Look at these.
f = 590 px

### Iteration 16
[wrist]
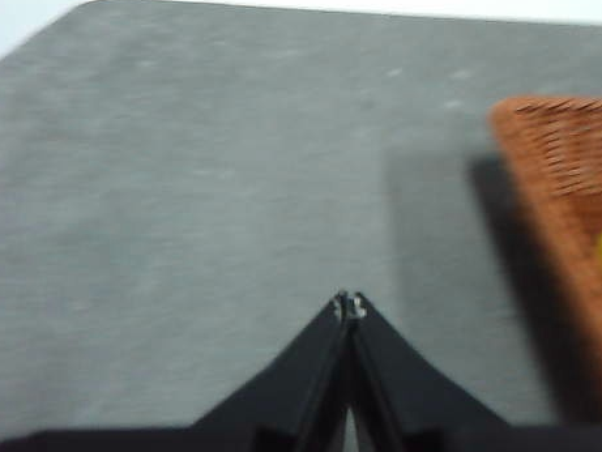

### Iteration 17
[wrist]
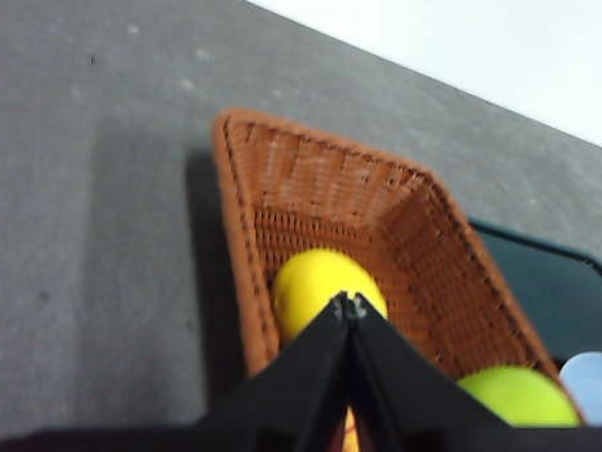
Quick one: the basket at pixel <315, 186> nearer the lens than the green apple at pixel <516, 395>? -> no
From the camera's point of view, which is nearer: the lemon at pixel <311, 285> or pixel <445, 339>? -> The closer one is the lemon at pixel <311, 285>.
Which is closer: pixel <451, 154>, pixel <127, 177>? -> Pixel <127, 177>, I think.
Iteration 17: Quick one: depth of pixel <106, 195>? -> Somewhere near 37.4 cm.
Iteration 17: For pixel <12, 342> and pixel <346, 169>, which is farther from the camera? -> Pixel <346, 169> is deeper.
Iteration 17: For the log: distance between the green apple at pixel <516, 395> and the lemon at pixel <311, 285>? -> roughly 11.5 cm
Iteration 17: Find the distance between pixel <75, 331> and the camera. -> Maybe 29.9 cm.
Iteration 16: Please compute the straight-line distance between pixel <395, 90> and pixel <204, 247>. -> approx 26.7 cm
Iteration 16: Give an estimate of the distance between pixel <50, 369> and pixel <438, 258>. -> Just about 20.2 cm.
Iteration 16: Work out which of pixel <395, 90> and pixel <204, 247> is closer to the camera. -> It's pixel <204, 247>.
